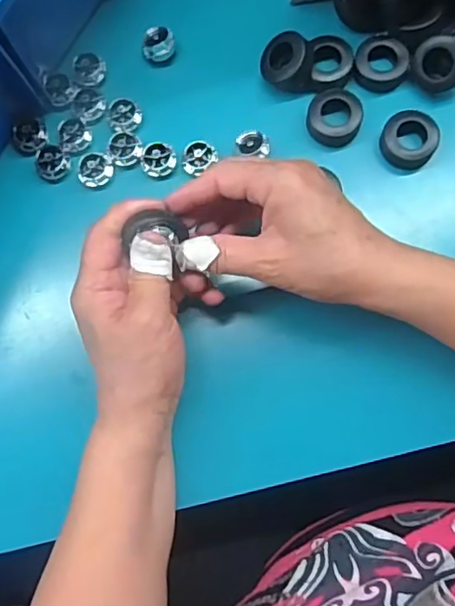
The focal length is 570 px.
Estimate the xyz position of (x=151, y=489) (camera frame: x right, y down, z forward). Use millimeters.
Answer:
(-45, 110, 341)

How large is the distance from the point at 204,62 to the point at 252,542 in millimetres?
442

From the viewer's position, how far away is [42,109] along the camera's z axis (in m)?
0.422

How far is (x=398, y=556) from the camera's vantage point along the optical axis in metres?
0.322

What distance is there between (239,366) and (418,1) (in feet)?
0.946

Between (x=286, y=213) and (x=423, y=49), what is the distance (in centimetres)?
18.9

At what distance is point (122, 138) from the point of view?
0.408 m

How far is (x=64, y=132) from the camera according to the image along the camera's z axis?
41.4 cm

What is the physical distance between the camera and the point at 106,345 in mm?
320

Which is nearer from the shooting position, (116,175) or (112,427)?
(112,427)

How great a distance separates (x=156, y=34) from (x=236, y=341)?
23.4 centimetres

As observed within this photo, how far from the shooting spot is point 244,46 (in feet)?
1.416

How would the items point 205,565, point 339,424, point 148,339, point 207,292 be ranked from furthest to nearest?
1. point 205,565
2. point 339,424
3. point 207,292
4. point 148,339

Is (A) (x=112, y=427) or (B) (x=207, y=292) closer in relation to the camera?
(A) (x=112, y=427)

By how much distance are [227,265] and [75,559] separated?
182 millimetres

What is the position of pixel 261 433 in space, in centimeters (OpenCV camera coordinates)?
(2.4, 9.1, 40.4)

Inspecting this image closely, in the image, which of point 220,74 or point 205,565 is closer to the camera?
point 220,74

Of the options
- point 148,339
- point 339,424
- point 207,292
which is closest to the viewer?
point 148,339

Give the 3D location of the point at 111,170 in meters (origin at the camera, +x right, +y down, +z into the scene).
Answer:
(-0.084, -0.096, 0.409)

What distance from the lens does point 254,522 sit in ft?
1.875

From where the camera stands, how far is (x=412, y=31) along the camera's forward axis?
16.11 inches

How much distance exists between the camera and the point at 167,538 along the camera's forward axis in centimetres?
35.2

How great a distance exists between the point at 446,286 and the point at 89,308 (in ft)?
0.649
